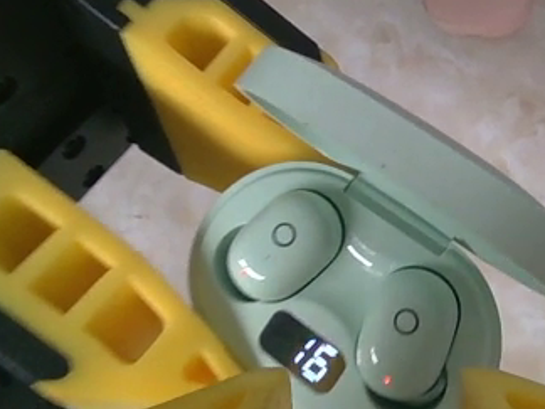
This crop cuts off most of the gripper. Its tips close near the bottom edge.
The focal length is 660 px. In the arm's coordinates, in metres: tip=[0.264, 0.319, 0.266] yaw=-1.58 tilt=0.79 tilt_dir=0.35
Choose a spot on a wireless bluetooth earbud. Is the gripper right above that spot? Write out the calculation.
Wireless bluetooth earbud: pixel (291, 239)
Where the gripper would land: (406, 392)
Offset right in the image ≈ -0.018 m
Offset up in the image ≈ 0.025 m
Image right, in the arm's axes = (cos(yaw), sin(yaw)) = (cos(-1.58), sin(-1.58)) = (-0.009, -1.000)
Image up, in the arm's axes = (-sin(yaw), cos(yaw)) = (1.000, -0.009)
Move = offset right × image right + offset up × image up = -0.018 × (-0.009, -1.000) + 0.025 × (1.000, -0.009) = (0.025, 0.018) m
Target = tip + move = (0.264, 0.319) + (0.025, 0.018) = (0.289, 0.337) m
Distance to move = √(0.025² + 0.018²) = 0.031 m
Lined up (within 0.02 m)? 0.031 ≥ 0.02, so no
